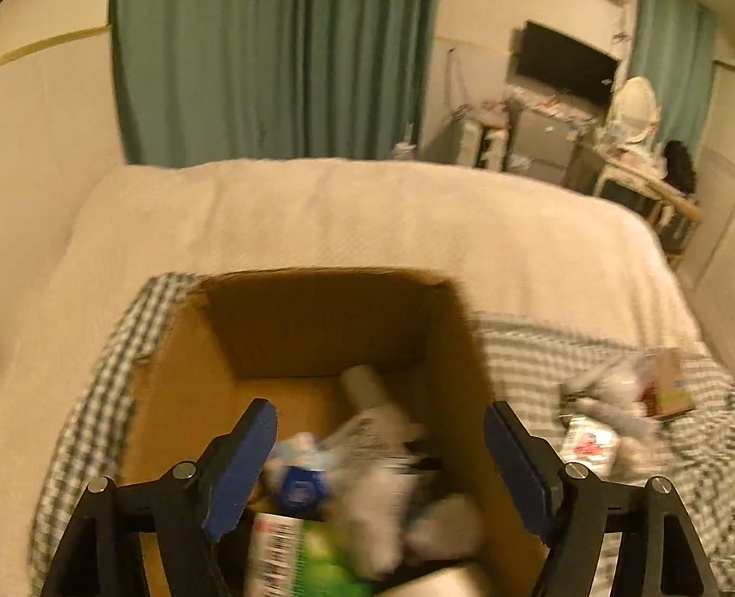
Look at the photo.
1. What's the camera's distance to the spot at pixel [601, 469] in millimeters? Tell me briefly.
It's roughly 253 mm from the lens.
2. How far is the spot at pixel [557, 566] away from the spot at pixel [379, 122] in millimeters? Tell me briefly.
Looks like 2287 mm.
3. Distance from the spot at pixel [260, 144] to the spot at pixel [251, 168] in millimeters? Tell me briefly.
About 1285 mm, straight-line.
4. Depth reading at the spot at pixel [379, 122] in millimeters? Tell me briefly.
About 1969 mm from the camera.
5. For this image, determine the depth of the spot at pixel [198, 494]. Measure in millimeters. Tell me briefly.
The camera is 64 mm from the spot at pixel [198, 494].
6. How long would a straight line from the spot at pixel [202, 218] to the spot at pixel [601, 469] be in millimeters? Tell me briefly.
Looks like 650 mm.
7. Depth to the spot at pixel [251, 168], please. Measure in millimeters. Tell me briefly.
About 578 mm from the camera.
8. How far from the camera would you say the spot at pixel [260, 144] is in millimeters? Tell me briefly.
About 1643 mm.
